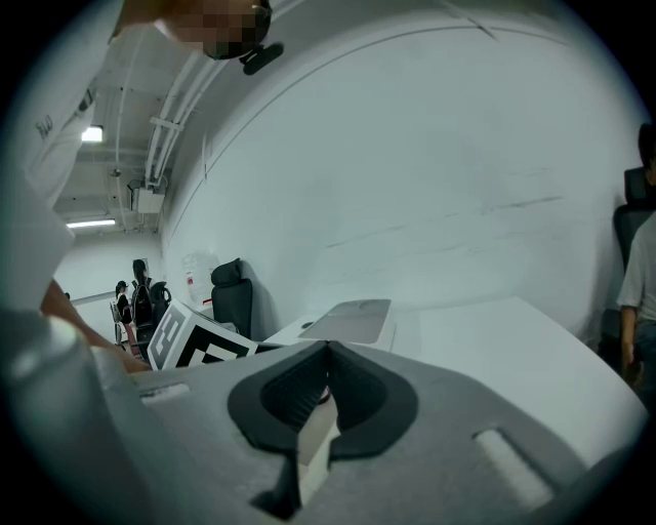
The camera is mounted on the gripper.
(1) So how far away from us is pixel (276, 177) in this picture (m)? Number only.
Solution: 0.766
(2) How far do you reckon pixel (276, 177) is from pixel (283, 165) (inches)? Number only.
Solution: 3.1
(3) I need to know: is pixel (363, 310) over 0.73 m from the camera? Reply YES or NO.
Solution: NO
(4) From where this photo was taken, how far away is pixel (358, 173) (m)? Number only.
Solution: 0.569
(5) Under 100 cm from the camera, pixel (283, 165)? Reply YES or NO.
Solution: YES
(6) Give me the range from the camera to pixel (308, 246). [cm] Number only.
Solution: 72.5
